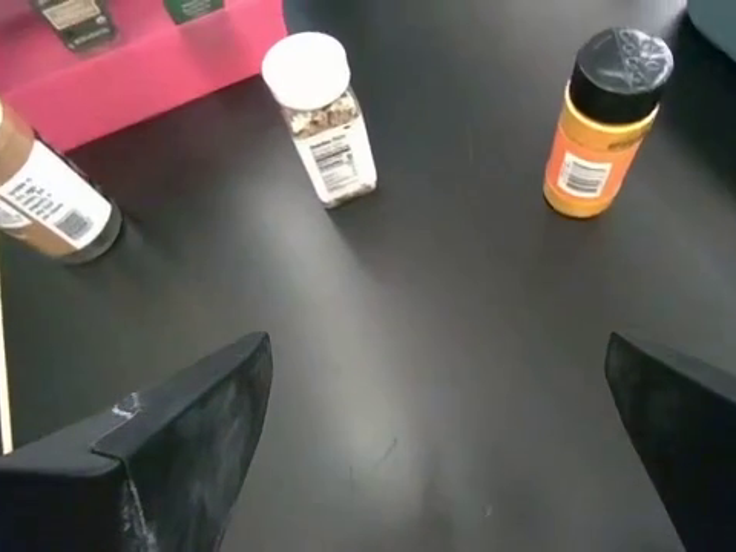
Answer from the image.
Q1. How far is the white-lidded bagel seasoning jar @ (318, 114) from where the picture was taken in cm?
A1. around 27.2 cm

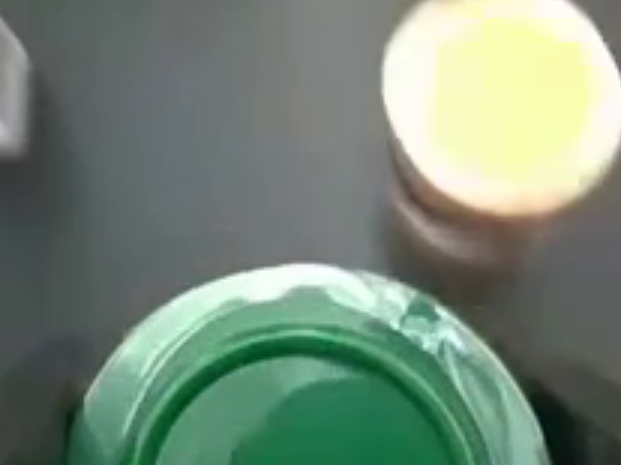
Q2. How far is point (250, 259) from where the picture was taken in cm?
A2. around 36.7 cm

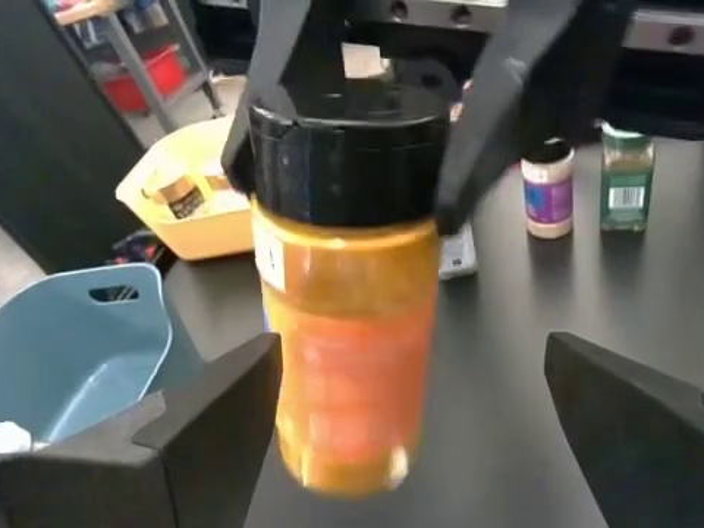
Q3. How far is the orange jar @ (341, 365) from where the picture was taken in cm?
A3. around 11.3 cm

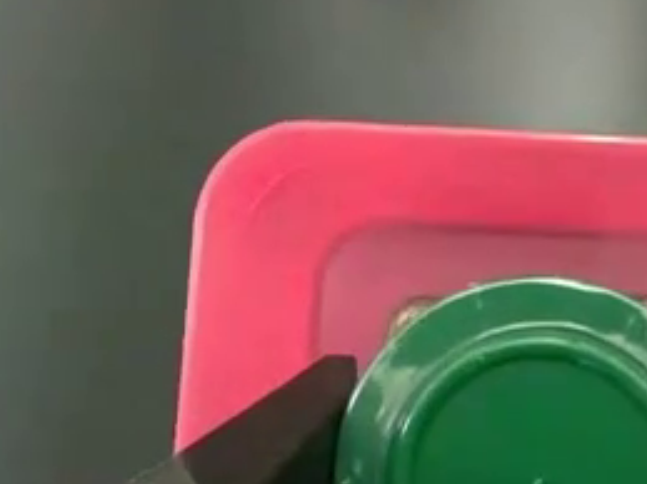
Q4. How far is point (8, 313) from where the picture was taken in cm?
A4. around 23.4 cm

